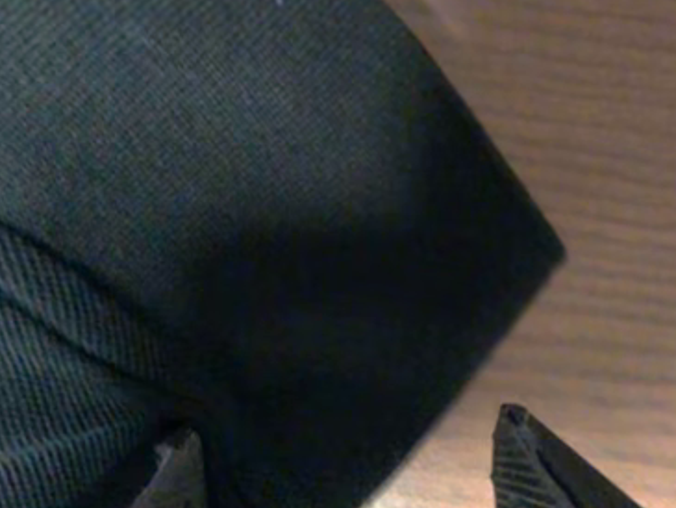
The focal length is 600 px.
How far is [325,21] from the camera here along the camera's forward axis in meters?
0.104

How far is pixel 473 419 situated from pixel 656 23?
0.084 m

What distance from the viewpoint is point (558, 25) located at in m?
0.111

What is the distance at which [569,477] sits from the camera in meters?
0.072

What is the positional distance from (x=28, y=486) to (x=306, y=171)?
0.214ft

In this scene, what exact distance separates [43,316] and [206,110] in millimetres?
43

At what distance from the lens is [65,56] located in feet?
0.319

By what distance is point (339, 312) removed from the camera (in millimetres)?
107

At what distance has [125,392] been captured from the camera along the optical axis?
9.9 cm

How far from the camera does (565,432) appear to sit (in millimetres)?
117

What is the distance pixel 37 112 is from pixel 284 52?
4.1 centimetres

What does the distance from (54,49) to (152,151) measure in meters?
0.022

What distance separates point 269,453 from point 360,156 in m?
0.054

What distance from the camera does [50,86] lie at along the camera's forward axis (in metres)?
0.097

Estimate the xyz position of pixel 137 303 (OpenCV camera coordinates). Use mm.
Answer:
(-34, 8, 102)

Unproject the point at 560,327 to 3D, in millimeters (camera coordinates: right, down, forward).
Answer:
(43, 14, 116)

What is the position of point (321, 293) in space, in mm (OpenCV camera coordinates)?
(-3, 7, 107)

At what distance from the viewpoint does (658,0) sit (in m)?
0.112
